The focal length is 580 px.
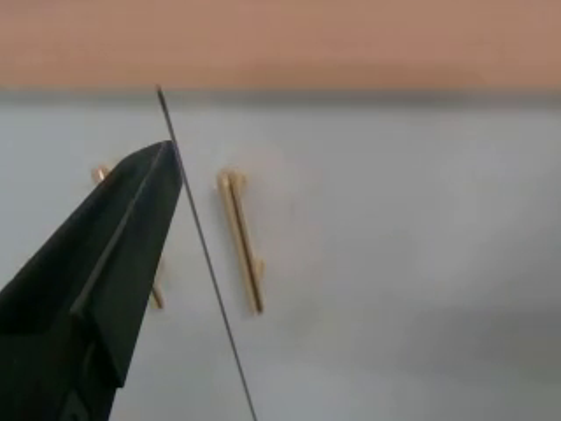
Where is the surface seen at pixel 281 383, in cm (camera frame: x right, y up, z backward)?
(0.2, -17.9, -60.8)

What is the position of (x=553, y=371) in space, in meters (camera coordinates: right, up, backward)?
(0.270, -0.160, -0.548)

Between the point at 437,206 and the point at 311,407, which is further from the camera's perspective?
the point at 311,407

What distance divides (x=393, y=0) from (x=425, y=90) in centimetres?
8.5

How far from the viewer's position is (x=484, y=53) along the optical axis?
0.300 meters

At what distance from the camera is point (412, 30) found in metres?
0.323

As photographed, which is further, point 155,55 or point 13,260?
point 13,260

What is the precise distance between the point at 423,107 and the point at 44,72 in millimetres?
213

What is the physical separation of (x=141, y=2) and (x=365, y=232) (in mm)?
217

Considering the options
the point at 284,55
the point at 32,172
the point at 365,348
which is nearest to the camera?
the point at 284,55

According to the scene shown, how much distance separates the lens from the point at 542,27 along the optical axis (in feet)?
1.032

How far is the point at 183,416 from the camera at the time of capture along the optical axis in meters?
0.695

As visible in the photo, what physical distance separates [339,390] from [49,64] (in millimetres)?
434

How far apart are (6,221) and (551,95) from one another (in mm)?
383

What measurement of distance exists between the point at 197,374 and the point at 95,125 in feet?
1.092

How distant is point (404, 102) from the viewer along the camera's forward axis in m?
0.319

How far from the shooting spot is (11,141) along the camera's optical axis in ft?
1.237

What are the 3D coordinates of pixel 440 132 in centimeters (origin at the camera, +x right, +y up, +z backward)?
(9.6, 4.7, -33.3)

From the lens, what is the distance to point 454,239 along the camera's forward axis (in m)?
0.409

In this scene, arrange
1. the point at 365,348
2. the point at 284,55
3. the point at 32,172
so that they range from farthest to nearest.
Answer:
1. the point at 365,348
2. the point at 32,172
3. the point at 284,55

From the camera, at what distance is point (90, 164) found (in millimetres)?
385

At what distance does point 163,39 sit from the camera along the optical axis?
0.342m

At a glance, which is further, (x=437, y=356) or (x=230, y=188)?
(x=437, y=356)
